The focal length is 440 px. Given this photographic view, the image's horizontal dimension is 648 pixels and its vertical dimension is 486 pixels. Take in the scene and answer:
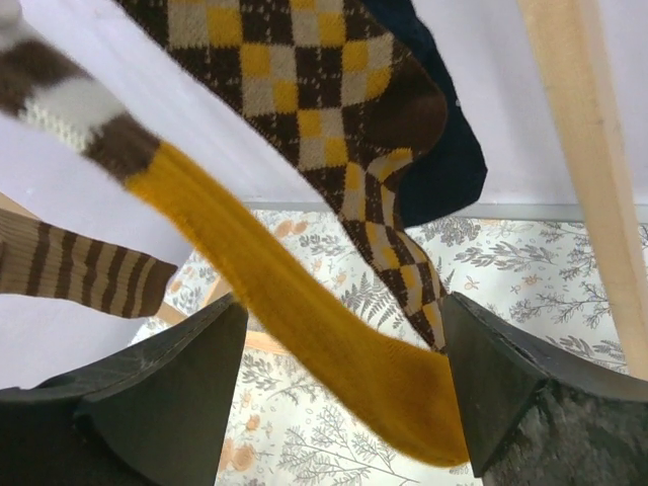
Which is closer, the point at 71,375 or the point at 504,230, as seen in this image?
the point at 71,375

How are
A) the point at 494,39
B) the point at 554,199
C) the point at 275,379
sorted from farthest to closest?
the point at 275,379 > the point at 554,199 > the point at 494,39

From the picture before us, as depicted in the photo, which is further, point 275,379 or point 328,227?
point 328,227

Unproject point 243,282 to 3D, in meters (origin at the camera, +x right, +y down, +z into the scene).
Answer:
(-0.022, 0.011, 0.123)

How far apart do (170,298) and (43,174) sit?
294mm

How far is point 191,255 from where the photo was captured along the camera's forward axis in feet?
2.903

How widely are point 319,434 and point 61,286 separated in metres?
0.294

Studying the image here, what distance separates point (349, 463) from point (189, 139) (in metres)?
0.595

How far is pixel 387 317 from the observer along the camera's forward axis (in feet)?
1.634

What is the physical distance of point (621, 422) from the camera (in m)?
0.050

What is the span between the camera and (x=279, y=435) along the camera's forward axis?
1.601 feet

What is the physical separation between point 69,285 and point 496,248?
0.432 meters

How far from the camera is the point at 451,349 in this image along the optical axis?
0.441 feet

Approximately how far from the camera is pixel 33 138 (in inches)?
29.14

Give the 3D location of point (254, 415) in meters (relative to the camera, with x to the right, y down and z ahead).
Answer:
(-0.083, 0.208, 0.528)

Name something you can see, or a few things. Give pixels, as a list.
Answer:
- mustard-yellow sock (318, 324)
- dark navy sock (450, 162)
- brown-and-yellow argyle sock (338, 91)

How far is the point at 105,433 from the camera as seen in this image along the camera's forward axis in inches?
2.54

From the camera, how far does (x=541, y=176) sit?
44.6 centimetres
